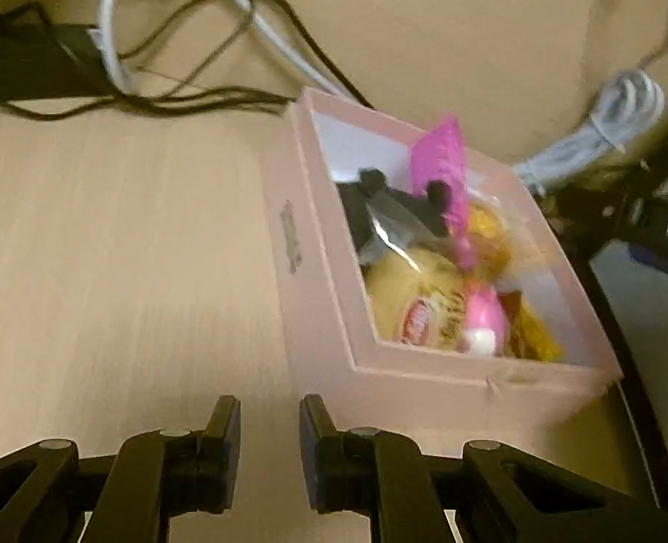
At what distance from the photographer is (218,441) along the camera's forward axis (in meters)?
0.099

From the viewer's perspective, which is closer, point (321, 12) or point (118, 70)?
point (118, 70)

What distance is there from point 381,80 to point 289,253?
0.193m

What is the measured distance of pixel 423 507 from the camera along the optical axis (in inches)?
2.90

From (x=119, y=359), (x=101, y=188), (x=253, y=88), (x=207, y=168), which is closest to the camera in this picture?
(x=119, y=359)

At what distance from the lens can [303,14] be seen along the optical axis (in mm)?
367

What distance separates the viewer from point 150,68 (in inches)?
14.95

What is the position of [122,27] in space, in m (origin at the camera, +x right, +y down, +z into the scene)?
(-0.150, -0.178, 0.350)

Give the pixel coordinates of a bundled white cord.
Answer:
[610, 123]

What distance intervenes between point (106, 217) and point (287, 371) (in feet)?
0.413

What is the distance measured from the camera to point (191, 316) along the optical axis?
26.5 cm

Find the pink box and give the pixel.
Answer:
(325, 305)

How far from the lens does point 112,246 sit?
265 mm

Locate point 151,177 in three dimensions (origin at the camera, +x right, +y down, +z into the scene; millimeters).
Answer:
(-108, -56, 311)

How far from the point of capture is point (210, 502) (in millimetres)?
93

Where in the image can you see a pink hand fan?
(446, 166)

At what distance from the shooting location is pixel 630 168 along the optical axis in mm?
458

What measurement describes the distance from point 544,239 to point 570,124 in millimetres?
146

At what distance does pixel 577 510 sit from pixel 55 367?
0.206 metres

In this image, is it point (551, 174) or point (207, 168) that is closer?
point (207, 168)
